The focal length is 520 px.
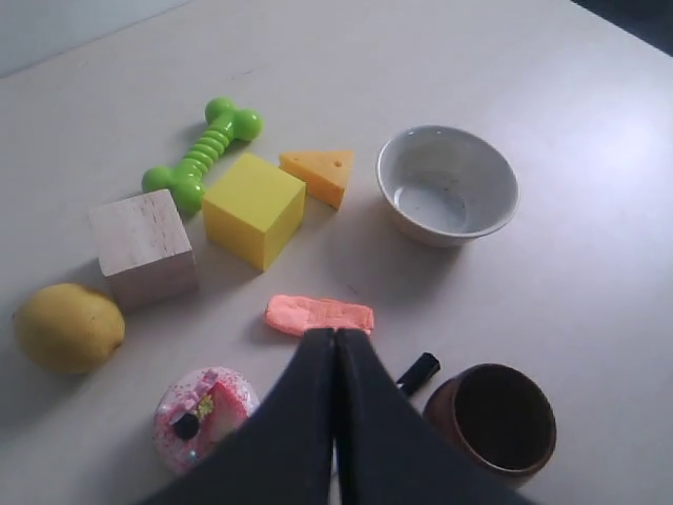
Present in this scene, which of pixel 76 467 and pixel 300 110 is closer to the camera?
pixel 76 467

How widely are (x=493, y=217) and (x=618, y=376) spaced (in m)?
0.16

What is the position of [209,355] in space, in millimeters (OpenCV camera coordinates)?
(-94, 95, 391)

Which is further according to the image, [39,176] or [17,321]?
[39,176]

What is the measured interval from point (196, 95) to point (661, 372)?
50.3 cm

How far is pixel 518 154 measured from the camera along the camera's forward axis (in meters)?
0.55

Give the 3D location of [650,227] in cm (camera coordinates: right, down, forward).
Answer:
(31.0, -0.1, 51.3)

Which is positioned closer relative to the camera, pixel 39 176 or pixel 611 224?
pixel 39 176

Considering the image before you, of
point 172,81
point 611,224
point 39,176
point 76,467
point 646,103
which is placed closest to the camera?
point 76,467

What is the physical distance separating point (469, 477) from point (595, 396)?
40.3 cm

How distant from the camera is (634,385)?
1.367 feet

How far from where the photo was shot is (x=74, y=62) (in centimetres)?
55.7

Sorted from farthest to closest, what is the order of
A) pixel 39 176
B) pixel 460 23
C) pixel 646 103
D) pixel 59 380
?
1. pixel 460 23
2. pixel 646 103
3. pixel 39 176
4. pixel 59 380

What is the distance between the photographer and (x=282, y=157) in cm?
47.1

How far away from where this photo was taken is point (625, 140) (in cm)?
58.2

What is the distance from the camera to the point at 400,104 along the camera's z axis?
22.72 inches

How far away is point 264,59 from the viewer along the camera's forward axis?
595mm

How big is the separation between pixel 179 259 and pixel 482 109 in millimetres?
383

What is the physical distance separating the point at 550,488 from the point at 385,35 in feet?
1.69

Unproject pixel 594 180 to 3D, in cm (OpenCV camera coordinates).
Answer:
(27.0, -5.0, 54.2)

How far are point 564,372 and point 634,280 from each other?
0.13 m

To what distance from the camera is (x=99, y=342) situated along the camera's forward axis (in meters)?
0.34

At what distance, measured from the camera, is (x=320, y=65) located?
0.60 meters
